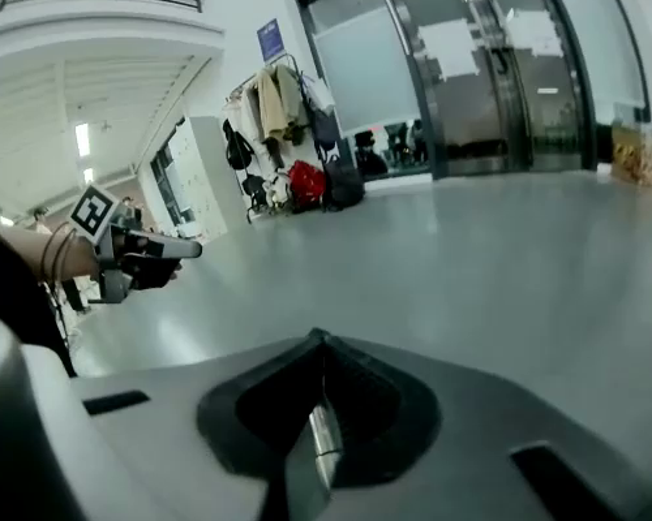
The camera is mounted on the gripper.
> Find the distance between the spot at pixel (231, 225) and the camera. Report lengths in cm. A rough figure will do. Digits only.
256
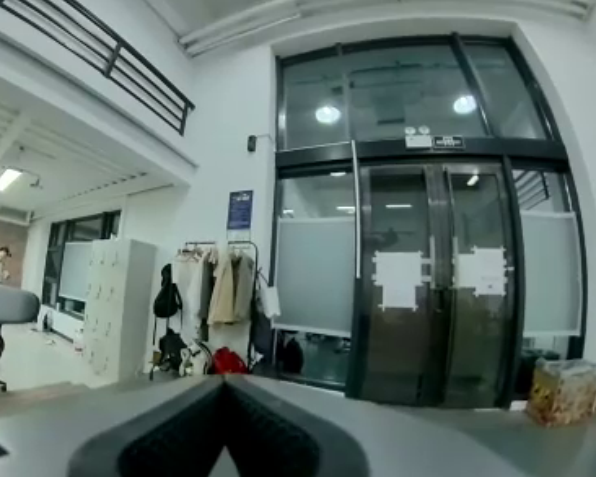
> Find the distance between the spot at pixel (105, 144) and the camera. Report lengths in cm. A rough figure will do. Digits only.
182
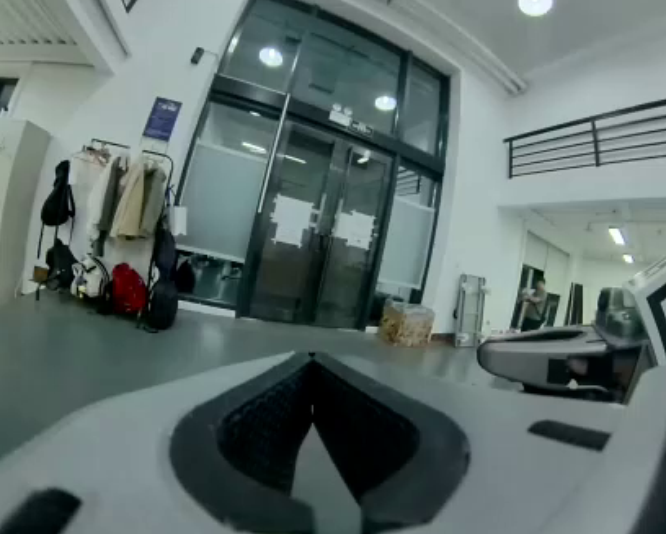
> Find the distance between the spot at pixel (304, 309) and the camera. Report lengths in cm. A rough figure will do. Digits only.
319
